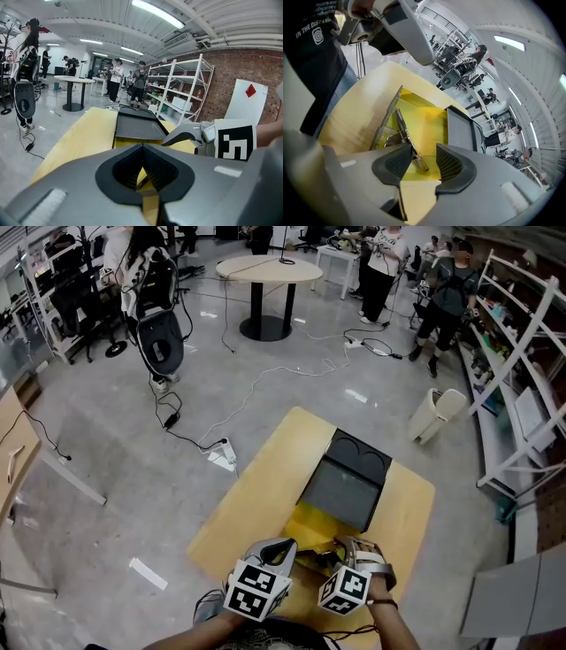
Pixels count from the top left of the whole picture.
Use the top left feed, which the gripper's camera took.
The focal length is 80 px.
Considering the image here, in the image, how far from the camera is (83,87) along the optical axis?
4647 mm

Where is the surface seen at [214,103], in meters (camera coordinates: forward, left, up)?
(4.455, -5.044, 0.568)

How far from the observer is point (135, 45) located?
30.490 feet

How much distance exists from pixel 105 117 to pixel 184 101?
5296mm

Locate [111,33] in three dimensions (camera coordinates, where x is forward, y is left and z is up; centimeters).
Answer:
(684.8, 368.7, 941.1)

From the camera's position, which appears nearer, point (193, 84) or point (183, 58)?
point (193, 84)

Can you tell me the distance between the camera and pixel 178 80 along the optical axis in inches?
257.57

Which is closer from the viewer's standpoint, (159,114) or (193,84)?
(193,84)

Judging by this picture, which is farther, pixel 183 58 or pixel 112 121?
pixel 183 58

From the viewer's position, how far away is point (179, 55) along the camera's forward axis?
697.9 centimetres

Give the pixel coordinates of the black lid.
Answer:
(134, 126)

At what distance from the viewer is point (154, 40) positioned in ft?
22.236

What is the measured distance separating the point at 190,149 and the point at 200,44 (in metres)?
7.725

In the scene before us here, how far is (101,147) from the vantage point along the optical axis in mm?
711

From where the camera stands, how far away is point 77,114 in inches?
173.29

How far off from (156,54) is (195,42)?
7.949 meters

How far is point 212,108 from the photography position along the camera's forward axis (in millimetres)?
4600

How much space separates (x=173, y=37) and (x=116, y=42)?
7.985 m
